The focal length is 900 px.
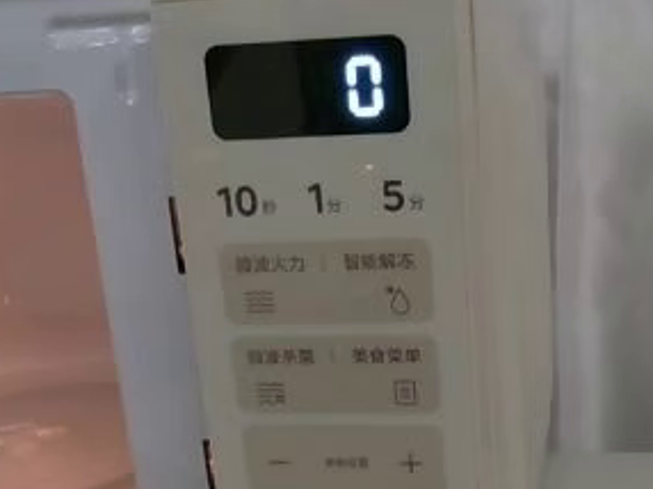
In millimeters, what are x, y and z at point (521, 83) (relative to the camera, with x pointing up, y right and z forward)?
(67, 81, 372)

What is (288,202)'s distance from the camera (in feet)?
0.793

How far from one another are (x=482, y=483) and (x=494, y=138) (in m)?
0.099

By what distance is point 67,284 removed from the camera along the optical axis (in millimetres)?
611

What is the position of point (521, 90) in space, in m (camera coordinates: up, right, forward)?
(0.063, 0.081, 0.371)

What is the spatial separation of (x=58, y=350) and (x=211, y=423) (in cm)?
37.5

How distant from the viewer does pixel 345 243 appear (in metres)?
0.240

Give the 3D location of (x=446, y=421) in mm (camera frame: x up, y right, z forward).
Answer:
(-49, 33, 243)

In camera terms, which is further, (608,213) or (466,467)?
(608,213)

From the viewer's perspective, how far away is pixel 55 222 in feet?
1.980

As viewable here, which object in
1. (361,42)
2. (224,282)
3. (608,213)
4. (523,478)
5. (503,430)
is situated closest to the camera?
(361,42)

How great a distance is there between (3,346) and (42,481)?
0.216 metres

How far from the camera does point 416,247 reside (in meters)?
0.235

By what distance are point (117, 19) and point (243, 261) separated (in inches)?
2.69

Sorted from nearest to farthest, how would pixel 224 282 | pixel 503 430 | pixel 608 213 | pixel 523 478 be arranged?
pixel 224 282 → pixel 503 430 → pixel 523 478 → pixel 608 213

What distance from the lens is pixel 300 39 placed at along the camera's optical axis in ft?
0.762

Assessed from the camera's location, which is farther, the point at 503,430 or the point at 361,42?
the point at 503,430

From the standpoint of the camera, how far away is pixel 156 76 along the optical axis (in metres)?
0.245

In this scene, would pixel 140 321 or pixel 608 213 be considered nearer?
pixel 140 321

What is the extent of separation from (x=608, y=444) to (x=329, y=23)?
436 mm

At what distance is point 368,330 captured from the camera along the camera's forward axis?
0.243 meters

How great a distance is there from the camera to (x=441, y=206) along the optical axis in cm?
23.2

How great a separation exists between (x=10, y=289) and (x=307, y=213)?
1.400ft
